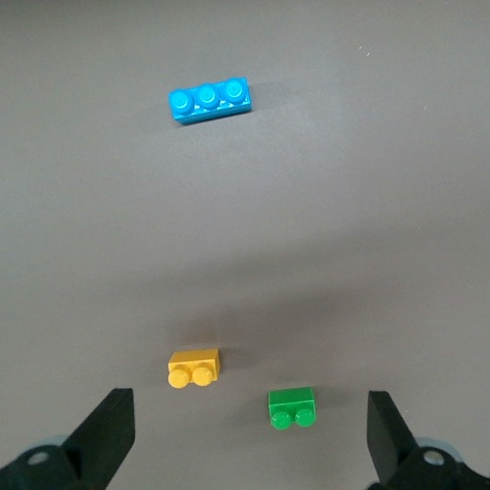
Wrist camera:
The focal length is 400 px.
<question>I need the actual distance from the yellow block at (198,366) to the green brick at (289,405), not the on-screen one.
a) 13.6 cm b) 8.9 cm</question>
<answer>a)</answer>
<question>Width across the green brick at (289,405), please.
a) 9.0 cm b) 2.9 cm c) 4.2 cm d) 6.1 cm</question>
<answer>d)</answer>
<question>How far away does the green brick at (289,405) sit from the point where this was shot?
a) 161.9 cm b) 54.2 cm c) 112.4 cm d) 78.0 cm</question>
<answer>b)</answer>
<question>Could you tell me whether the yellow block at (198,366) would fit into a gap 10 cm wide?
a) Yes b) No</question>
<answer>a)</answer>
